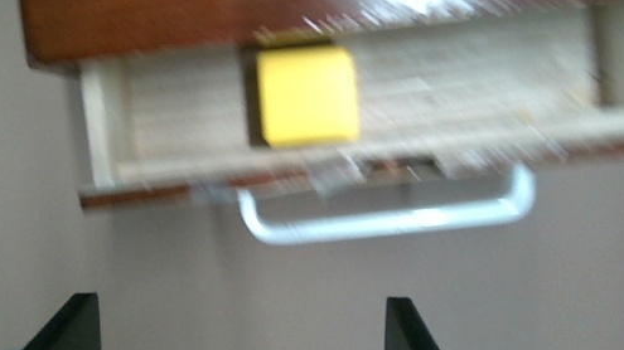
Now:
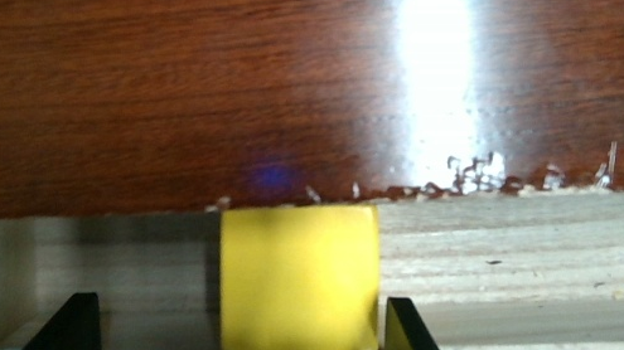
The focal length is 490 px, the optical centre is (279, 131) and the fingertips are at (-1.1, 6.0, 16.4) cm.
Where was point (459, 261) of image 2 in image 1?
[406, 99]
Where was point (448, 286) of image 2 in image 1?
[400, 115]
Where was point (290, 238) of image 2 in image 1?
[303, 72]
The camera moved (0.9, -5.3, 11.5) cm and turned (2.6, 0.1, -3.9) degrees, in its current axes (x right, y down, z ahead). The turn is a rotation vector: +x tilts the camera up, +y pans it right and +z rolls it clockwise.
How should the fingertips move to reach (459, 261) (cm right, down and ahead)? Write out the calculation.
In image 1: (406, 99)
Lens distortion: small
Corrected for the turn = (406, 99) rotated by (-2.6, -0.1, 3.9) degrees = (406, 130)
Shift in y = 130 - 261 = -131 px
Pixels from centre = 130 - 131 = -1 px
Depth = (focal length · move down - pixels from centre · move ahead) / shift = (490 · (-5.3) - (-1) · 11.5) / (-131) = (-2597 - (-11.5)) / (-131) = -2585.5 / (-131) = 19.7 cm
Right of the camera = (x - centre x) · depth / focal length = (459 - 279) · 19.7 / 490 = 7.2 cm
Down from the camera = (y - centre y) · depth / focal length = (261 - 131) · 19.7 / 490 = 5.2 cm
From the fingertips = (right, down, depth) - fingertips = (7.2, 5.2, 19.7) - (-1.1, 6.0, 16.4) = (8.3, -0.8, 3.3) cm
Is that point where the fingertips would close? no
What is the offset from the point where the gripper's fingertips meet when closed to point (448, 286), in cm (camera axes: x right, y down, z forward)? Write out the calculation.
In image 1: (400, 115)
Lens distortion: small
Corrected for the turn = (400, 115) rotated by (-2.6, -0.1, 3.9) degrees = (399, 145)
Shift in y = 145 - 286 = -141 px
Pixels from centre = 145 - 131 = 14 px
Depth = (focal length · move down - pixels from centre · move ahead) / shift = (490 · (-5.3) - 14 · 11.5) / (-141) = (-2597 - 161) / (-141) = -2758 / (-141) = 19.6 cm
Right of the camera = (x - centre x) · depth / focal length = (448 - 279) · 19.6 / 490 = 6.8 cm
Down from the camera = (y - centre y) · depth / focal length = (286 - 131) · 19.6 / 490 = 6.2 cm
From the fingertips = (right, down, depth) - fingertips = (6.8, 6.2, 19.6) - (-1.1, 6.0, 16.4) = (7.9, 0.2, 3.2) cm
Is that point where the fingertips would close? no
